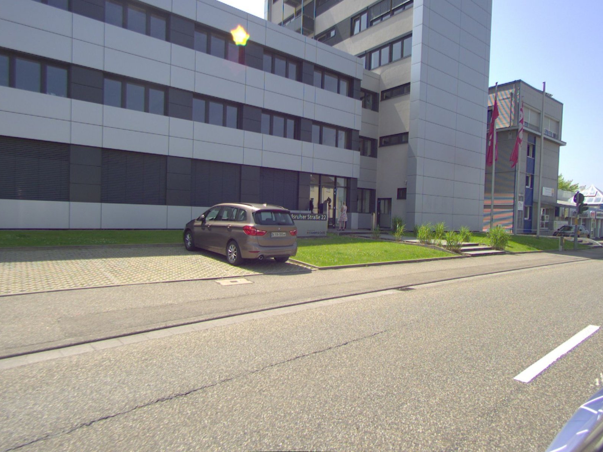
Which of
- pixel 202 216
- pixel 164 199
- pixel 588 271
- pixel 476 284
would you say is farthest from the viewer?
pixel 164 199

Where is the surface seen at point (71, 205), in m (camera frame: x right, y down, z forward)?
(-9.26, -0.81, 14.84)

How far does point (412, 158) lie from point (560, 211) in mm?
25274

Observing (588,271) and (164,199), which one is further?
(164,199)

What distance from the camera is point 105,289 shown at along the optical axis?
671 centimetres

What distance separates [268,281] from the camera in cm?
817

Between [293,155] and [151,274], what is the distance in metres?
14.6

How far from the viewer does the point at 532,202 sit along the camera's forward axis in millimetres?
36228

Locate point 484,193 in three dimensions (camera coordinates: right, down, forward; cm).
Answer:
(1757, -302, 3630)

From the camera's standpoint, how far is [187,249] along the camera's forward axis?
12201 mm

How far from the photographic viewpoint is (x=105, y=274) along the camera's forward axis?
25.8 feet

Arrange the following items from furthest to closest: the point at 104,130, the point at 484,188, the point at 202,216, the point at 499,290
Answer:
1. the point at 484,188
2. the point at 104,130
3. the point at 202,216
4. the point at 499,290

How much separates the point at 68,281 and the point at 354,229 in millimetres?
17621

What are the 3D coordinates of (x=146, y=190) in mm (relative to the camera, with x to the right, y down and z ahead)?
(-7098, -1550, 16916)

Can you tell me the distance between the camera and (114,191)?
16076mm

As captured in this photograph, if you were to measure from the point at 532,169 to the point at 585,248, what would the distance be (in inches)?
620

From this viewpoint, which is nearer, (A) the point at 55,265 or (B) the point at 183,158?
(A) the point at 55,265

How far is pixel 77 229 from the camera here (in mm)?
15162

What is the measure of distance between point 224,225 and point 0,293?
206 inches

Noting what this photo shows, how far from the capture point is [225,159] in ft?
62.3

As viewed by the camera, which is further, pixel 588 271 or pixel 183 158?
pixel 183 158

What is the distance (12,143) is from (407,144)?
2181 centimetres

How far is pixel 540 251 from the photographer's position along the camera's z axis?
62.6 feet
